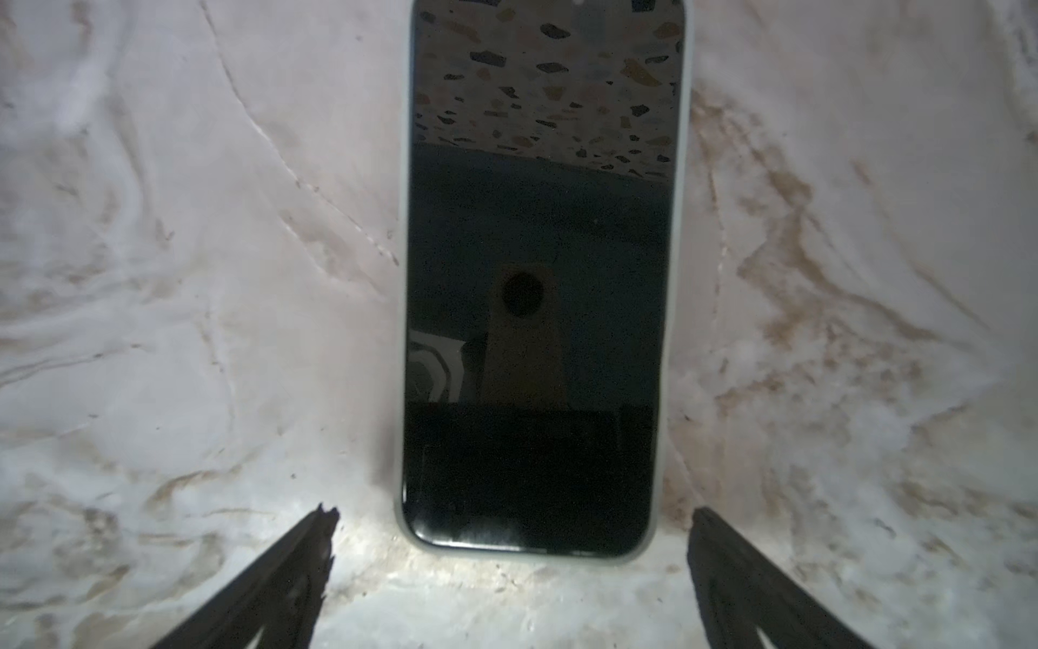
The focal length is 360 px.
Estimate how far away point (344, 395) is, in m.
0.111
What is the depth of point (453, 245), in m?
0.099
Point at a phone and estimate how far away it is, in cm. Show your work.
Position in the image: (549, 88)
Endpoints: (402, 264), (673, 282)
Apparent size = sqrt((673 - 402)^2 + (282 - 264)^2) = 272 px
Real size: about 7.4 cm
Depth = focal length * real size / apparent size = 360 * 7.4 / 272 = 9.8 cm
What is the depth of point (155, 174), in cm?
10.9
